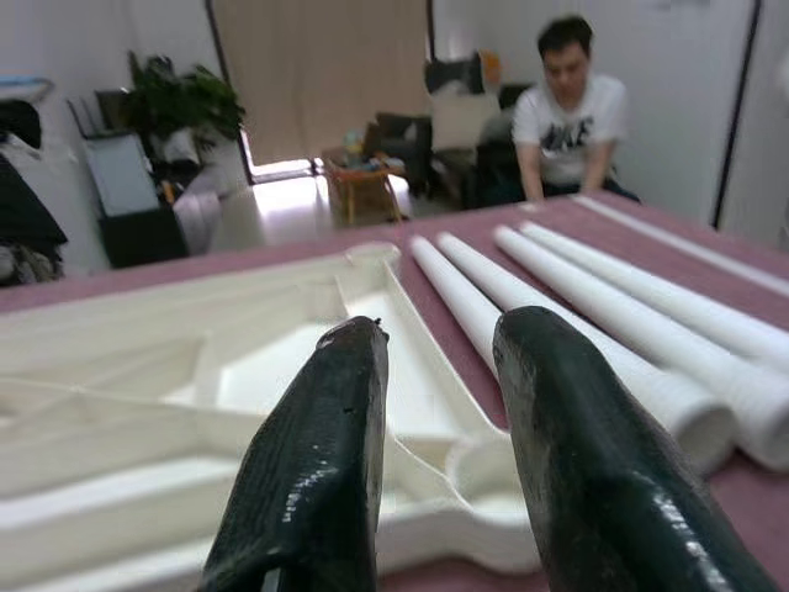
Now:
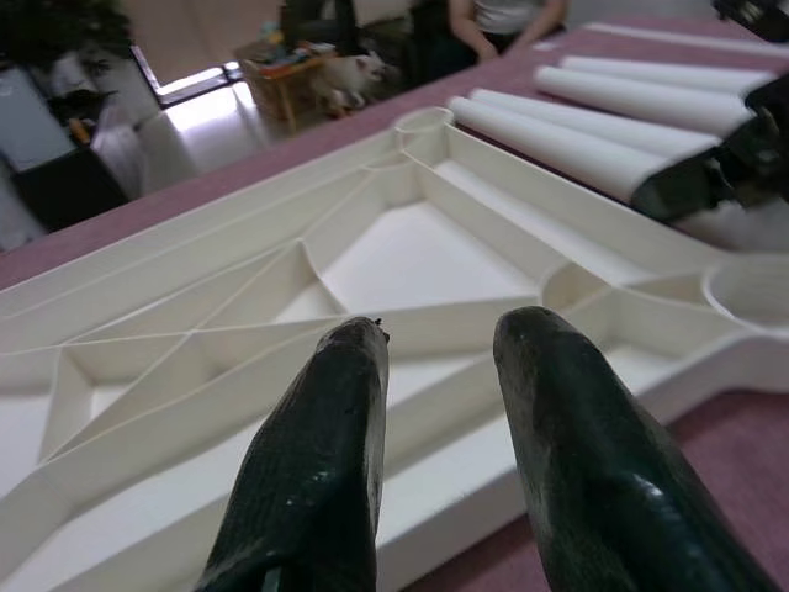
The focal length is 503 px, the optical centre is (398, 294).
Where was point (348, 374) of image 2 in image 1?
on the gripper
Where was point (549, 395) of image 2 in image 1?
on the gripper
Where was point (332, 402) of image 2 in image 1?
on the gripper
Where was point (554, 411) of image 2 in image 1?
on the gripper
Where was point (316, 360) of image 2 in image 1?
on the gripper
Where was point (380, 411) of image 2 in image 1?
on the gripper
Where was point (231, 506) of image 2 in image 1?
on the gripper
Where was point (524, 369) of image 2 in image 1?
on the gripper
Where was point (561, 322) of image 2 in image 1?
on the gripper
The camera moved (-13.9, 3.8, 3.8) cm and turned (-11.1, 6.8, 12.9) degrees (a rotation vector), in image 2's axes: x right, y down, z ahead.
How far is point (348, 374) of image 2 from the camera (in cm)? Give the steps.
Same point in image 1: it moves with the camera, so can't triangulate
Estimated depth ≈ 7.1 cm
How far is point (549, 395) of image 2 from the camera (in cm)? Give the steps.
Same point in image 1: it moves with the camera, so can't triangulate
Estimated depth ≈ 7.0 cm
